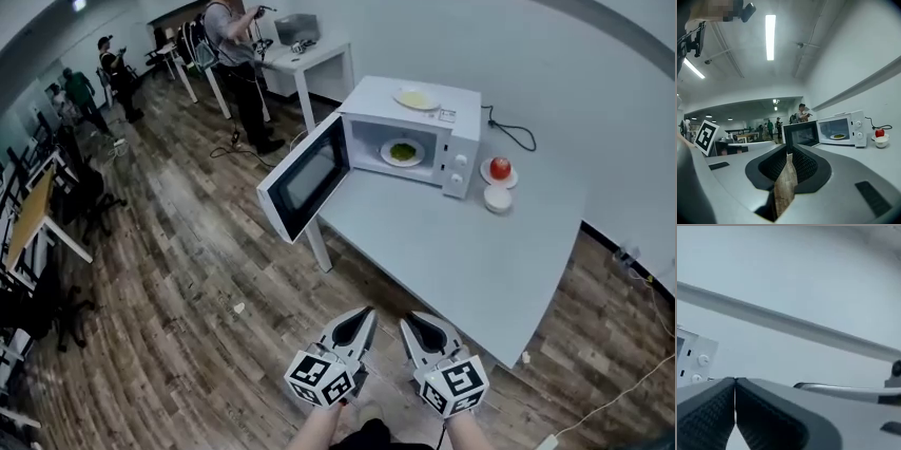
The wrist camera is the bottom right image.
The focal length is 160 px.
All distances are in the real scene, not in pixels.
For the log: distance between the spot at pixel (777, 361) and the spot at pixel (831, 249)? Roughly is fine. 5ft.
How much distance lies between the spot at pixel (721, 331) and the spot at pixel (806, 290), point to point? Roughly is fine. 3ft.
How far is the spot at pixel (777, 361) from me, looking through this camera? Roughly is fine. 6ft.
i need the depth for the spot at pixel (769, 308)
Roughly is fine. 5ft.
